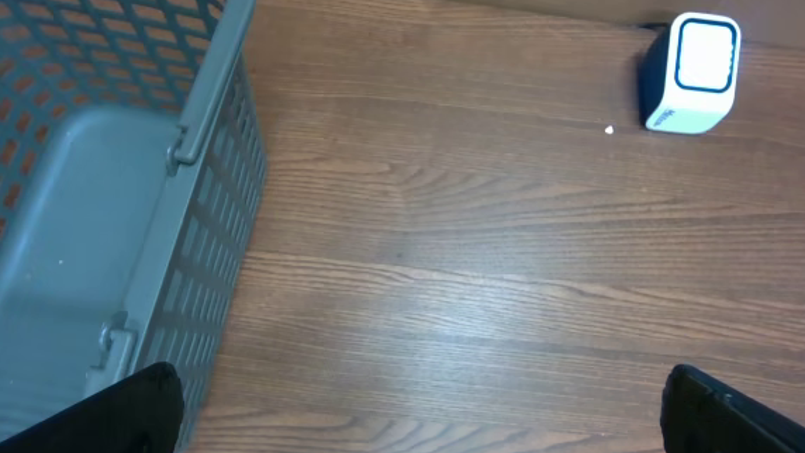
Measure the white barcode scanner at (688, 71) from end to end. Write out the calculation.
True span ≈ 14.3 cm
Endpoints: (682, 133), (694, 13)
Span in pixels = √((694 − 682)² + (133 − 13)²) = 121 px
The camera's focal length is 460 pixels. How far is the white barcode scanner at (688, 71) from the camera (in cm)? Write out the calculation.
Depth = focal length × true span / span in pixels = 460 × 14.3 / 121 = 54.4 cm
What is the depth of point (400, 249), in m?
0.53
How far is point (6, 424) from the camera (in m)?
0.44
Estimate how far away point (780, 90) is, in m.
0.64
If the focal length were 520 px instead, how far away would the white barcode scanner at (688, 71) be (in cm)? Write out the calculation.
Depth = focal length × true span / span in pixels = 520 × 14.3 / 121 = 61.5 cm
